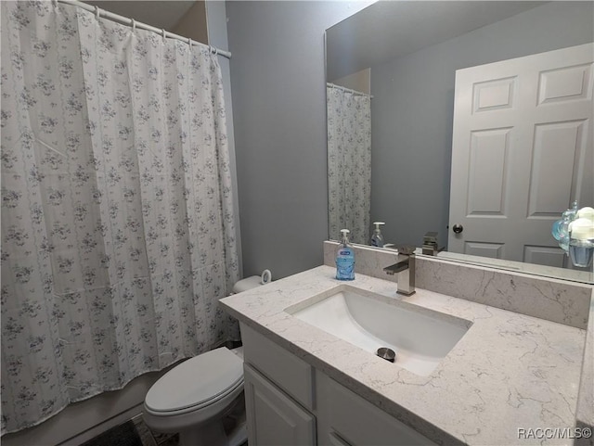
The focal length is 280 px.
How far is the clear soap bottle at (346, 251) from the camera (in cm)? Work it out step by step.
Endpoints: (345, 228), (345, 280)
True size ≈ 20.8 cm
Size in the image = 280 − 228 = 52 px
Depth = focal length × true size / size in the image = 280 × 20.8 / 52 = 112.0 cm
